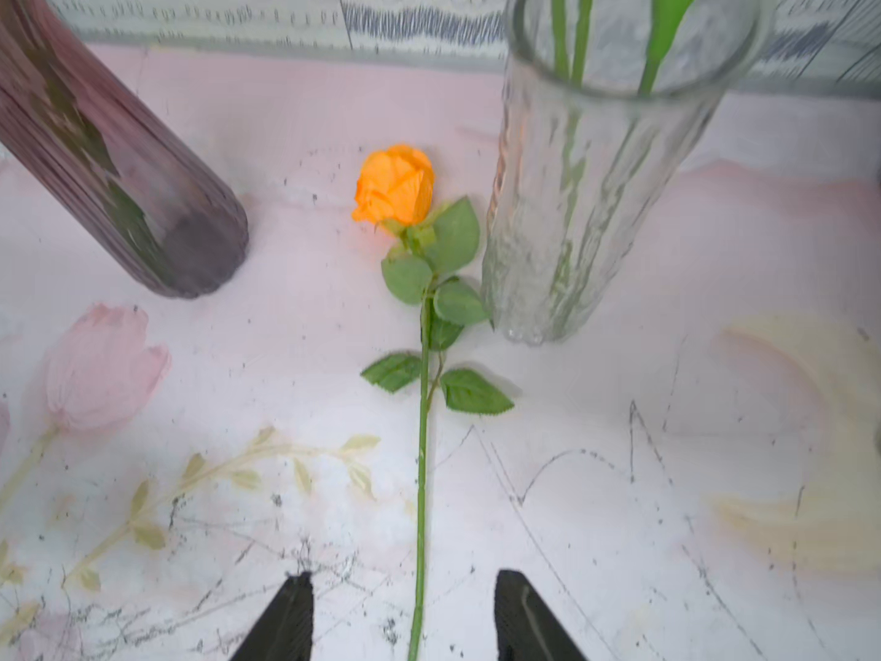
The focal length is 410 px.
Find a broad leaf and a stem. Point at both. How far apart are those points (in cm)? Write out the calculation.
Broad leaf: pixel (472, 395), depth ≈ 27.8 cm
Stem: pixel (427, 305), depth ≈ 31.1 cm
Difference in the image plane ≈ 6.7 cm
Depth difference = 31.1 - 27.8 = 3.3 cm
Total distance = sqrt(difference in the image plane^2 + depth difference^2) = sqrt(6.7^2 + 3.3^2) = 7.5 cm
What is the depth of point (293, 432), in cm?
30.8
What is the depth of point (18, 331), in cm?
37.1
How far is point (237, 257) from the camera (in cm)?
34.6
